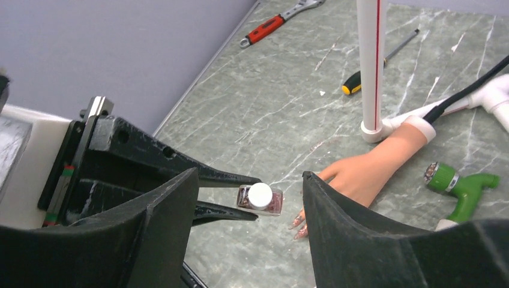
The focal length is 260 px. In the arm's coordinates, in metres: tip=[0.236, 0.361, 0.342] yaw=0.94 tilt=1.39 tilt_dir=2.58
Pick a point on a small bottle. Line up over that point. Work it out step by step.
Small bottle: at (259, 198)
Spot straight below the gripper: (270, 192)
Error right in the picture ≈ -0.006 m
Error up in the picture ≈ -0.004 m
Picture right, in the arm's axes = (cos(yaw), sin(yaw)) = (cos(0.94), sin(0.94)) = (0.590, 0.808)
Picture up, in the arm's axes = (-sin(yaw), cos(yaw)) = (-0.808, 0.590)
Move = error right × picture right + error up × picture up = -0.006 × (0.590, 0.808) + (-0.004) × (-0.808, 0.590) = (0.000, -0.007) m
Target = tip + move = (0.236, 0.361) + (0.000, -0.007) = (0.236, 0.354) m
Distance to move = √(0.000² + (-0.007)²) = 0.007 m
Already lined up (within 0.02 m)? 0.007 < 0.02, so yes
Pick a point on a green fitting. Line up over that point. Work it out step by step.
Green fitting: at (444, 180)
Spot straight below the gripper: (270, 192)
Error right in the picture ≈ 0.169 m
Error up in the picture ≈ 0.076 m
Picture right, in the arm's axes = (cos(yaw), sin(yaw)) = (cos(0.94), sin(0.94)) = (0.590, 0.808)
Picture up, in the arm's axes = (-sin(yaw), cos(yaw)) = (-0.808, 0.590)
Move = error right × picture right + error up × picture up = 0.169 × (0.590, 0.808) + 0.076 × (-0.808, 0.590) = (0.038, 0.181) m
Target = tip + move = (0.236, 0.361) + (0.038, 0.181) = (0.274, 0.542) m
Distance to move = √(0.038² + 0.181²) = 0.185 m
Already lined up (within 0.02 m)? 0.185 ≥ 0.02, so no
